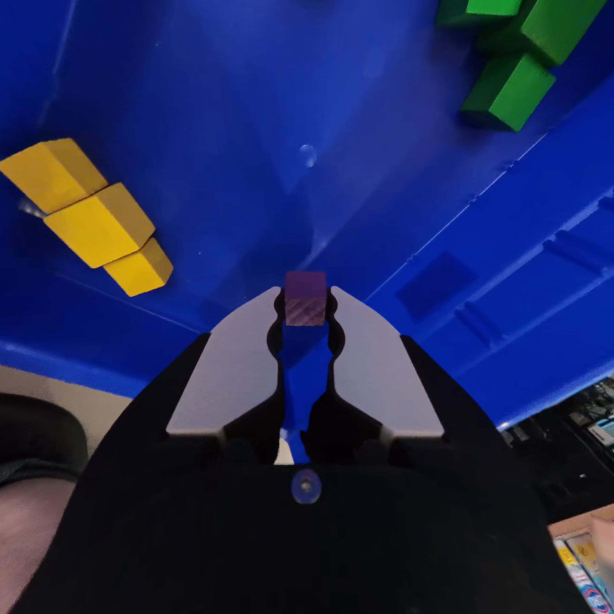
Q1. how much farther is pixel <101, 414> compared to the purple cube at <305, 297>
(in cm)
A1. 10.0 cm

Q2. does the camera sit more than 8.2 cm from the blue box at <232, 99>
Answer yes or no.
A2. Yes

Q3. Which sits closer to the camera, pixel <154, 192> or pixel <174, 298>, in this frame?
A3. Pixel <154, 192>

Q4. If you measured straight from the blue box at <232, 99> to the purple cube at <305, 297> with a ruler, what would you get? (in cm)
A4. 9.0 cm

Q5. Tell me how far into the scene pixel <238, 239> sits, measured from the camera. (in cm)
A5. 14.7 cm

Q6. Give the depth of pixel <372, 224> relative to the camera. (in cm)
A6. 15.3 cm

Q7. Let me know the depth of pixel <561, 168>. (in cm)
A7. 12.3 cm

